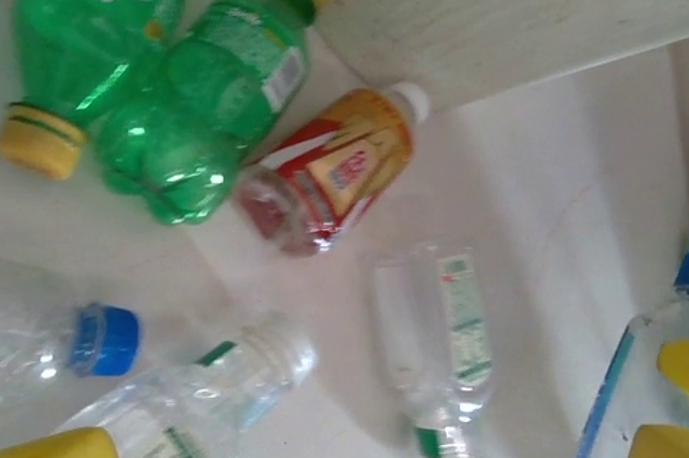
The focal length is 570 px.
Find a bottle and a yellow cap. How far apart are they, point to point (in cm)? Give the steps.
Bottle: pixel (97, 9), depth: about 22.5 cm
Yellow cap: pixel (36, 141), depth: about 22.3 cm
Gap in the image plane: about 5.8 cm
Depth gap = 22.5 - 22.3 = 0.2 cm
Distance = sqrt(gap in the image plane^2 + depth gap^2) = sqrt(5.8^2 + 0.2^2) = 5.8 cm
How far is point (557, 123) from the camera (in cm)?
52.0
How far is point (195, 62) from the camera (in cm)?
25.6
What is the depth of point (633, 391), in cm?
28.5
